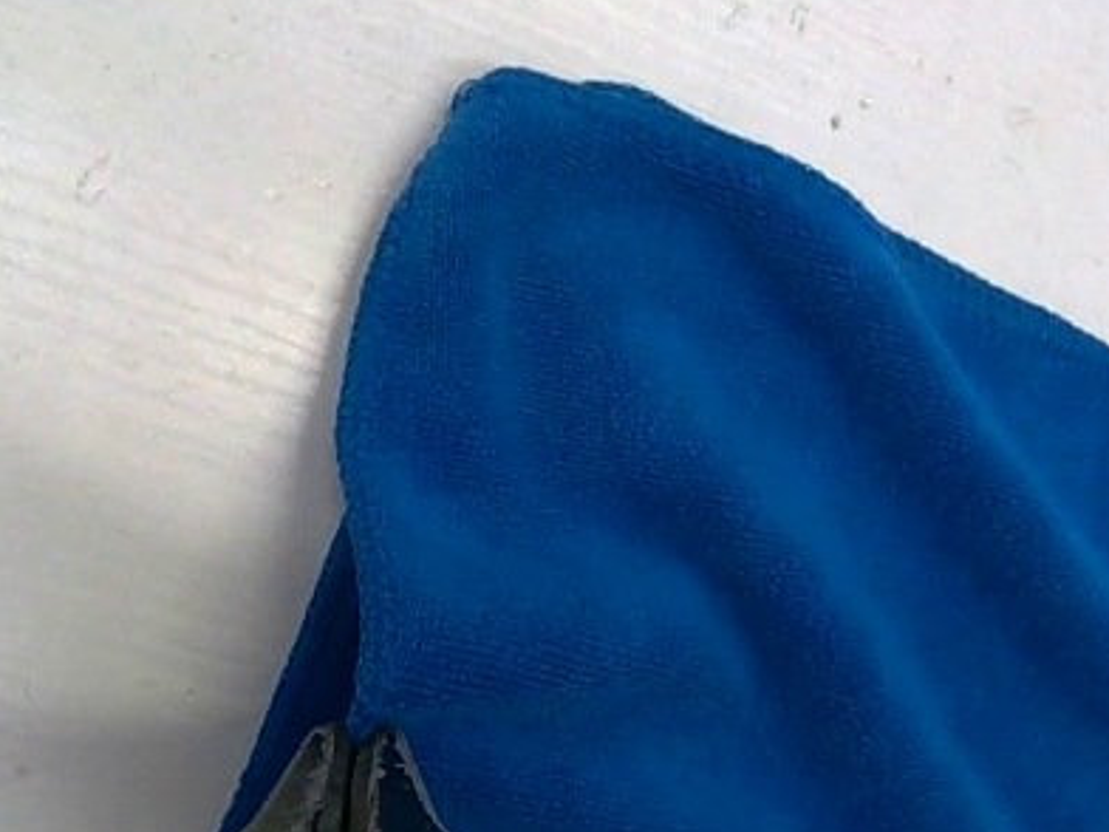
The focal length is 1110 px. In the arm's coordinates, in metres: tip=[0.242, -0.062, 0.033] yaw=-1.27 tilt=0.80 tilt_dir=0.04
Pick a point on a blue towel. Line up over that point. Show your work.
Blue towel: pixel (773, 669)
Going straight down, the gripper lands at: (330, 710)
Gap right in the image ≈ 0.075 m
Gap up in the image ≈ 0.005 m
Image right, in the arm's axes = (cos(yaw), sin(yaw)) = (cos(-1.27), sin(-1.27)) = (0.296, -0.955)
Image up, in the arm's axes = (-sin(yaw), cos(yaw)) = (0.955, 0.296)
Move = gap right · image right + gap up · image up = 0.075 · (0.296, -0.955) + 0.005 · (0.955, 0.296) = (0.027, -0.070) m
New position = tip + move = (0.242, -0.062) + (0.027, -0.070) = (0.269, -0.132) m
Distance to move = √(0.027² + (-0.070)²) = 0.075 m
Lined up before the move (within 0.02 m)? 0.075 ≥ 0.02, so no
